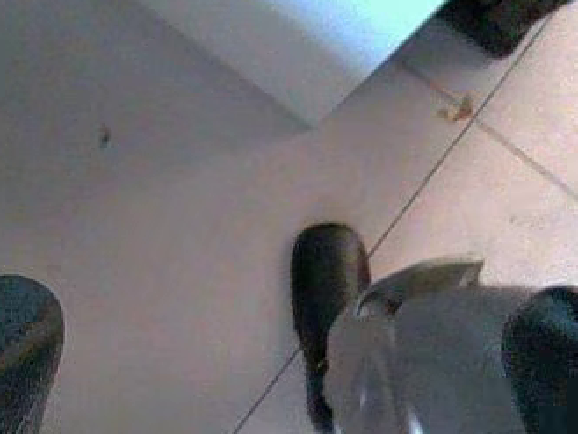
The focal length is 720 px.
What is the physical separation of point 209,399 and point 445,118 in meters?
0.308

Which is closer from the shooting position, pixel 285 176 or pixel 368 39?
pixel 368 39

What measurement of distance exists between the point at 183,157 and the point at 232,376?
0.191 meters

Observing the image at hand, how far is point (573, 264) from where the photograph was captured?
0.628m

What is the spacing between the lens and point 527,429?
9.9 cm

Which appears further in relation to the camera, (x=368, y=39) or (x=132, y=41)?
(x=132, y=41)

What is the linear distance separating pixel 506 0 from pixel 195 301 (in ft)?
1.103

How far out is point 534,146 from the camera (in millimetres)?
629

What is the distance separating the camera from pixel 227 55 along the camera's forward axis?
1.813 feet

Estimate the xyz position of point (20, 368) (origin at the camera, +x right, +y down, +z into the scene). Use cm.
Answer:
(-3.1, 1.7, 7.9)

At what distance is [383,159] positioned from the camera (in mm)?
606

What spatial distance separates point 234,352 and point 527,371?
520 millimetres

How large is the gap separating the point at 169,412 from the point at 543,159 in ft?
1.263

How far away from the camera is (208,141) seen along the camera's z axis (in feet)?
1.960

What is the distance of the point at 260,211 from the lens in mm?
603

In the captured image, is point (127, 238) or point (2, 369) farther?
point (127, 238)

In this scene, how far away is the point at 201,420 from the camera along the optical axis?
60.4cm

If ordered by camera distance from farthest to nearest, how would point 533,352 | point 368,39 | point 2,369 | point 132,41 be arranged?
1. point 132,41
2. point 368,39
3. point 533,352
4. point 2,369

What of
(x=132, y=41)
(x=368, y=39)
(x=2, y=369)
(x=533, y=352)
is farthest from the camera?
(x=132, y=41)

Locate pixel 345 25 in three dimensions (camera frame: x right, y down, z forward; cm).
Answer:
(2.5, -8.8, 34.4)

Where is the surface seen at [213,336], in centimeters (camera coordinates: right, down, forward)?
(-6.5, 10.2, 60.3)

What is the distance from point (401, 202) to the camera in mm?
613

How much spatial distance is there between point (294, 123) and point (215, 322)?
7.03 inches
